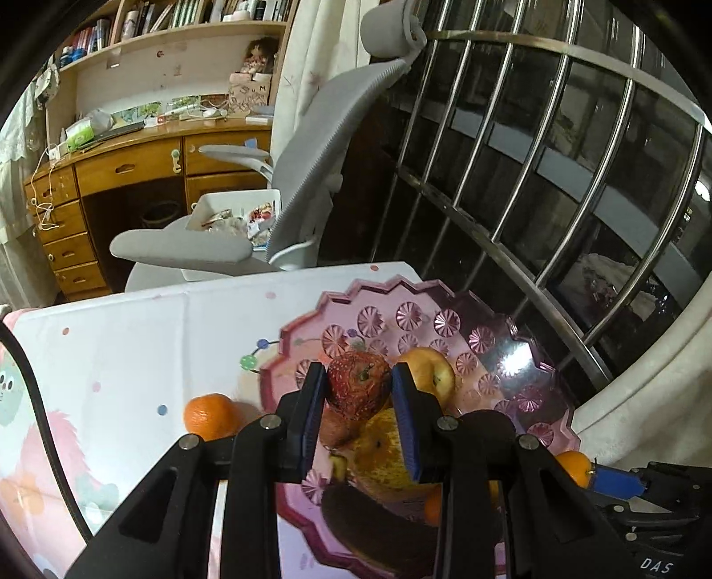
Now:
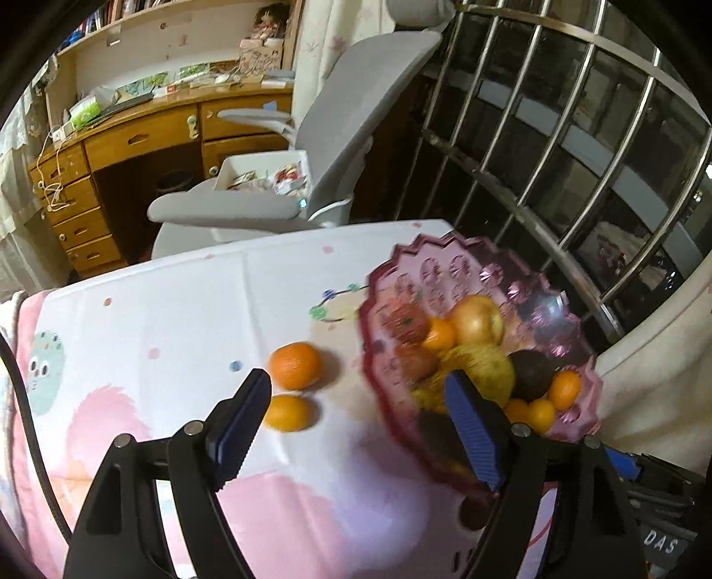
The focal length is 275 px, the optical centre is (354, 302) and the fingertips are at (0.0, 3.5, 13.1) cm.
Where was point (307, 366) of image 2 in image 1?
[216, 419]
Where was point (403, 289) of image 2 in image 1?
[333, 341]
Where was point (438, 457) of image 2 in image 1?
[335, 538]
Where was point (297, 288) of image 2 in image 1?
[232, 335]
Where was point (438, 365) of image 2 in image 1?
[360, 430]
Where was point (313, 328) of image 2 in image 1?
[241, 378]
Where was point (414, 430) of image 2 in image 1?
[313, 504]
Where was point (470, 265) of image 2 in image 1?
[422, 312]
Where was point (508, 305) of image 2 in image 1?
[469, 355]
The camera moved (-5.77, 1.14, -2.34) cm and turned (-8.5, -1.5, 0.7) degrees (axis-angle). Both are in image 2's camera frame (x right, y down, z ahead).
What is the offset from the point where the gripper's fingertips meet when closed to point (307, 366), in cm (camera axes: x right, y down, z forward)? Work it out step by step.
Same point in image 1: (216, 419)
Lens distortion: too large to triangulate
Estimated depth ≈ 20.1 cm
Right of the camera ≈ -3.6 cm
Down from the camera ≈ 4.8 cm
From the fingertips = (right, down, depth) - fingertips = (-3.6, 4.8, 20.1) - (0.0, 3.5, 13.1) = (-3.6, 1.3, 7.0) cm
Between the fingers? no
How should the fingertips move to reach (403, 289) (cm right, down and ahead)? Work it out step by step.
Same point in image 1: (333, 341)
Lens distortion: small
Corrected for the turn = (333, 341) rotated by (8.5, 1.5, -0.7) degrees = (341, 300)
Parallax in x = 341 - 403 = -62 px
Pixels from centre = 341 - 354 = -13 px
Depth = (focal length * move right - pixels from centre * move ahead) / parallax = (275 * (-5.77) - (-13) * (-2.34)) / (-62) = (-1586.75 - 30.42) / (-62) = -1617.17 / (-62) = 26.1 cm
Right of the camera = (x - centre x) * depth / focal length = (403 - 354) * 26.1 / 275 = 4.7 cm
Down from the camera = (y - centre y) * depth / focal length = (289 - 302) * 26.1 / 275 = -1.2 cm
From the fingertips = (right, down, depth) - fingertips = (4.7, -1.2, 26.1) - (0.0, 3.5, 13.1) = (4.7, -4.7, 13.0) cm
Between the fingers? no
